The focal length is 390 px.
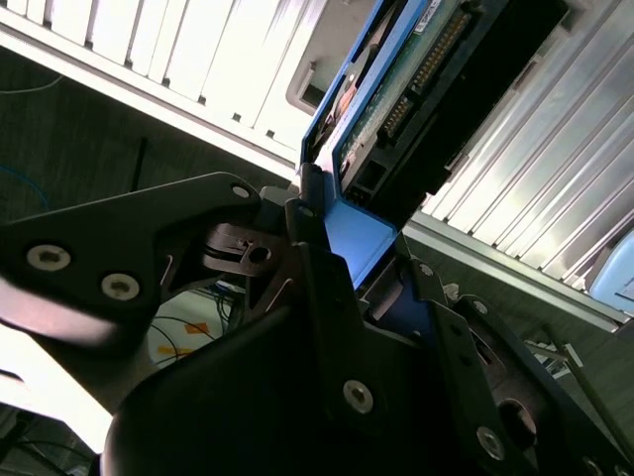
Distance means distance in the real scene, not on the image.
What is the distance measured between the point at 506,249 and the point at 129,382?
52.4cm

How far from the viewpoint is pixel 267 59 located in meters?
0.395

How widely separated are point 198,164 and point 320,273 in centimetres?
130.3

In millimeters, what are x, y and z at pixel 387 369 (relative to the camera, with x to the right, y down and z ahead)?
(15, 28, 82)

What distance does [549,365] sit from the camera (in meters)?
1.633

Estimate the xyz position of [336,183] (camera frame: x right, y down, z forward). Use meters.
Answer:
(0.007, -0.018, 0.139)

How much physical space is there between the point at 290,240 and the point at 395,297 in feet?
0.137

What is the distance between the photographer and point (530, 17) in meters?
0.098

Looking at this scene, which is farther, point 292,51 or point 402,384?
point 292,51

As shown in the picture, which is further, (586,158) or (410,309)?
(586,158)

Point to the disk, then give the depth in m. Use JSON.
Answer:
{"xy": [396, 110], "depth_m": 0.119}

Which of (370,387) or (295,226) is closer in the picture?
(370,387)

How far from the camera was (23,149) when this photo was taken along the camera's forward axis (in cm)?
129.8

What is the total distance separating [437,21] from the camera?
0.369ft

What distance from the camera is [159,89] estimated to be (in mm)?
410

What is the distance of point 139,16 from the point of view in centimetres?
37.6

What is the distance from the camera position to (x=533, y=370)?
0.346 feet

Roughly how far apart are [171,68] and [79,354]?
40.0 cm
